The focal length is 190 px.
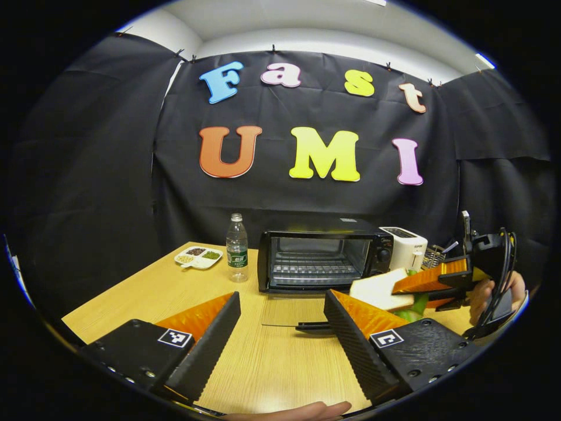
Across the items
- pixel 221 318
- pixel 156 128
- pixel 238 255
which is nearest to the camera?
pixel 221 318

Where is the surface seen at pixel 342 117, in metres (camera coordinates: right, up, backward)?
(0.321, 0.564, -0.839)

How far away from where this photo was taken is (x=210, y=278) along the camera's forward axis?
1.629 ft

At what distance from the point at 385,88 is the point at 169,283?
1.516m

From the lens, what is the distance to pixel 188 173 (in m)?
0.807

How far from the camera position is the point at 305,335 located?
0.943ft

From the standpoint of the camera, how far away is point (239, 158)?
840mm

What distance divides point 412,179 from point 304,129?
2.086 ft

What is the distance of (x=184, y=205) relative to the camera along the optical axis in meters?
0.828

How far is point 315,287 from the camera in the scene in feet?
1.402

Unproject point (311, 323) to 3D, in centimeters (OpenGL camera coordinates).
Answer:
(5.6, -23.6, -28.4)

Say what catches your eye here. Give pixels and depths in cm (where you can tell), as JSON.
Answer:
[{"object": "snack dish", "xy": [198, 257], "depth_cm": 60.5}, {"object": "white toaster", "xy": [403, 248], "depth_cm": 44.2}, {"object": "black electric oven", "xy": [320, 260], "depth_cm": 56.9}, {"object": "water bottle", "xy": [235, 247]}]

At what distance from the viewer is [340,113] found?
2.743ft

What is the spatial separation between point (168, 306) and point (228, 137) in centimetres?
82.6

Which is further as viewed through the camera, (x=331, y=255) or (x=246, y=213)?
(x=246, y=213)

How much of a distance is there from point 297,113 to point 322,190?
0.471 metres

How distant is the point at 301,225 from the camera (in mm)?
478

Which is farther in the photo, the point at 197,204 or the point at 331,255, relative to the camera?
the point at 197,204
